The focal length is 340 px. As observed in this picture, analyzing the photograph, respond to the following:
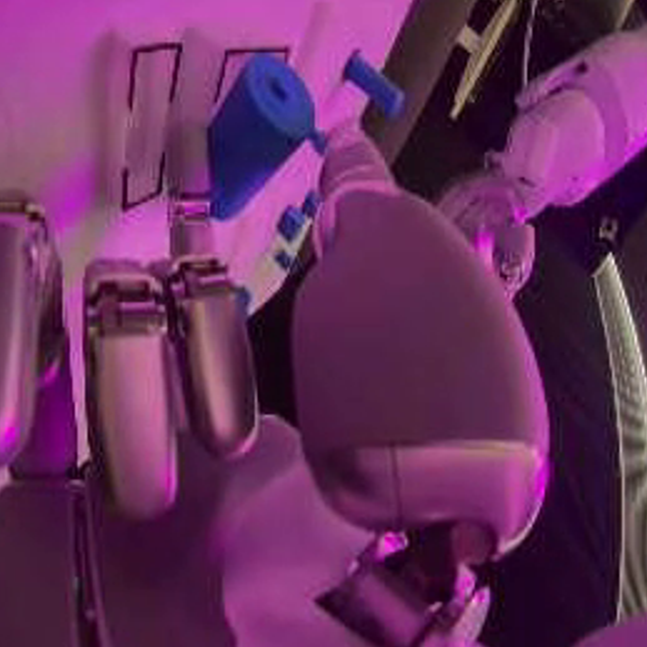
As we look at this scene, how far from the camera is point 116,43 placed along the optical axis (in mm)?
73

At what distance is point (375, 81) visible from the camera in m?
0.19

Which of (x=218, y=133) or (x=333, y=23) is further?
(x=333, y=23)

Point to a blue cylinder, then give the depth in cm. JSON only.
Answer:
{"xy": [258, 128], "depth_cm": 10.1}

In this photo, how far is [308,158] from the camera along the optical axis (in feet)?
0.82

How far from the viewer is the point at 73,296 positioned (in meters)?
0.13

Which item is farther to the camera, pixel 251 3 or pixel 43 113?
pixel 251 3

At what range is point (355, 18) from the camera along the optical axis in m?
0.18

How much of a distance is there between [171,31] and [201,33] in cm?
1.5

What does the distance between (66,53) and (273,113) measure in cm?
6.9

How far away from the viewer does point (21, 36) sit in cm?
4.7

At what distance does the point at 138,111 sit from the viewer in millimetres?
88

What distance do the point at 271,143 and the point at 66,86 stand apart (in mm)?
70

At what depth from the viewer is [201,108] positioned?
105mm

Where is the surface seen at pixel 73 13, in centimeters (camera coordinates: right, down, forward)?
(-6.7, -6.6, 5.6)

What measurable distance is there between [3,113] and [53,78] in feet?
0.06

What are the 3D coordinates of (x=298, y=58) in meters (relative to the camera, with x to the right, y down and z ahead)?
(-0.010, -0.115, 0.157)

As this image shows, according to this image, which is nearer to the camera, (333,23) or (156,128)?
(156,128)
